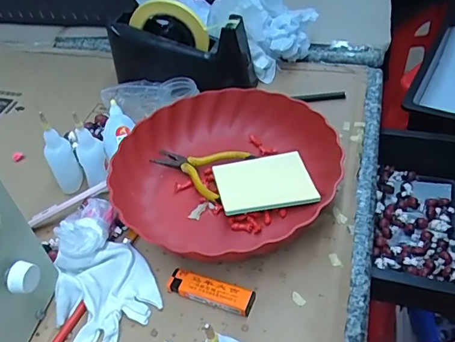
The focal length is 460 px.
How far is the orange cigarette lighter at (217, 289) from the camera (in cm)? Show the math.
Edges: (170, 277), (252, 305)
Actual size ≈ 7.9 cm
Size in pixels = √((252 - 170)² + (305 - 277)²) = 87 px
Distance = focal length · actual size / size in pixels = 460 · 7.9 / 87 = 41.8 cm
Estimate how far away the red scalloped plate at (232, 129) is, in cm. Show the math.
Edges: (107, 177), (343, 177)
Actual size ≈ 26.0 cm
Size in pixels = 343 - 107 = 236 px
Distance = focal length · actual size / size in pixels = 460 · 26.0 / 236 = 50.7 cm
